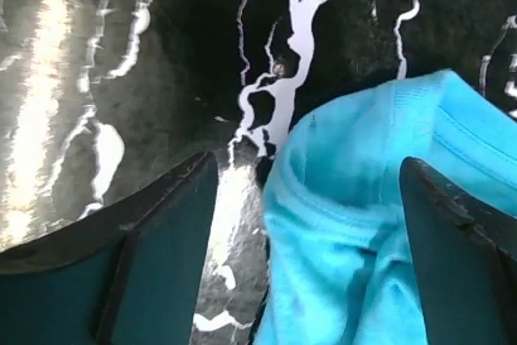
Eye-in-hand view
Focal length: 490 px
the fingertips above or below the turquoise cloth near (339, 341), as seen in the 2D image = Above
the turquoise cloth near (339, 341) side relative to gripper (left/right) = Right
